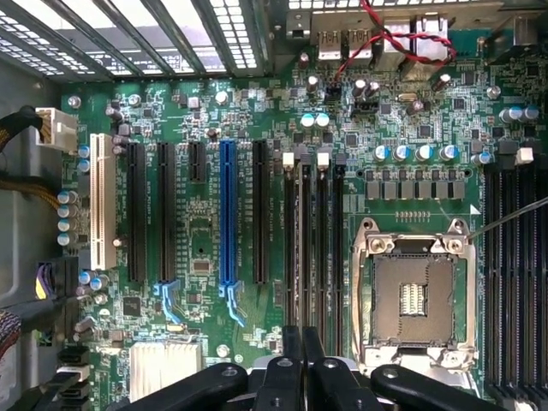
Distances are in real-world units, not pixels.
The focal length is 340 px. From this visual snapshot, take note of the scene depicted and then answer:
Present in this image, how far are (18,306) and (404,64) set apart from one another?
0.246 m

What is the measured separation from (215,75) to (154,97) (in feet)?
0.142

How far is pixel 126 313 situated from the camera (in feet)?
0.736

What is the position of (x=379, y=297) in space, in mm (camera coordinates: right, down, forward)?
(67, 56, 213)

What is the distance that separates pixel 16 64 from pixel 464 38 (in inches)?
10.48

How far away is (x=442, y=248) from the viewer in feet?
0.689

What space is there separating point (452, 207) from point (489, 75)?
0.281ft

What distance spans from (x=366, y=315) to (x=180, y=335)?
122 mm

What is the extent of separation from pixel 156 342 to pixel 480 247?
0.717 ft

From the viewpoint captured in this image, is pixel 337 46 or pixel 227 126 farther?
pixel 227 126

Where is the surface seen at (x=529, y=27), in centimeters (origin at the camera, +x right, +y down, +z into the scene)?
(14.1, -10.0, 18.4)

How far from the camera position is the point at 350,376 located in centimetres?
9.2

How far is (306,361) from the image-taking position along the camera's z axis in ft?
0.351

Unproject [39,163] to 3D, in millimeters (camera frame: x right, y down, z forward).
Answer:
(-152, -30, 217)

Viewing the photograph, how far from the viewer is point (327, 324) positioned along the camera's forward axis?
0.214 meters

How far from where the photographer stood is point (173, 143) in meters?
0.222

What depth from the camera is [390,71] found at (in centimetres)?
21.3

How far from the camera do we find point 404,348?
0.694 feet

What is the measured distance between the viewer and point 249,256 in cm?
22.0
